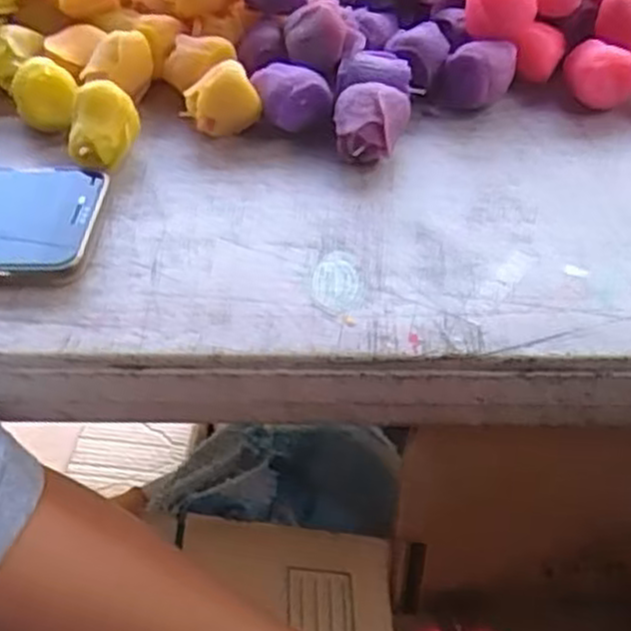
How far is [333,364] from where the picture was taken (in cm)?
33.9

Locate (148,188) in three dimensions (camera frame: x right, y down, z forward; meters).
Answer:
(-0.088, -0.067, 0.419)

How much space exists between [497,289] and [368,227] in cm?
7.4

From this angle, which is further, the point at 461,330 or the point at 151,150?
the point at 151,150

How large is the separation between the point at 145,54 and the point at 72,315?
0.597 feet

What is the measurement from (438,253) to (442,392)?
0.073m

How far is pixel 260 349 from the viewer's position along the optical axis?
0.341 metres

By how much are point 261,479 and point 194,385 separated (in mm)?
124

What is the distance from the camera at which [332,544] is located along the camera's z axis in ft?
1.523

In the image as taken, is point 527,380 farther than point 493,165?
No

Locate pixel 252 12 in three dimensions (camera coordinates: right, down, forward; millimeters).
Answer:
(-38, -182, 478)

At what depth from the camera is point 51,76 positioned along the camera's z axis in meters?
0.435

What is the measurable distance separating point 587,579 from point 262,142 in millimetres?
368

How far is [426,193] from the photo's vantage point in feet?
1.342

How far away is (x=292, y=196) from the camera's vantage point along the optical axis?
0.413 meters

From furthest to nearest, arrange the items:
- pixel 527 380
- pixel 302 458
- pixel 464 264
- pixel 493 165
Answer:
pixel 302 458 > pixel 493 165 > pixel 464 264 > pixel 527 380

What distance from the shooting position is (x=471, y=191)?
40.8cm

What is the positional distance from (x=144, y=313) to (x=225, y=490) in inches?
5.45

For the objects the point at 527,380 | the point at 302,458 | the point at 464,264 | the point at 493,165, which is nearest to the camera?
the point at 527,380

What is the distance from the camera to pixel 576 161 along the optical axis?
42.9 cm

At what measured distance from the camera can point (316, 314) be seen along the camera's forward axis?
35.4cm

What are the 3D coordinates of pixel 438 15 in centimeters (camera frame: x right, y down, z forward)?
(7.6, -18.3, 48.1)
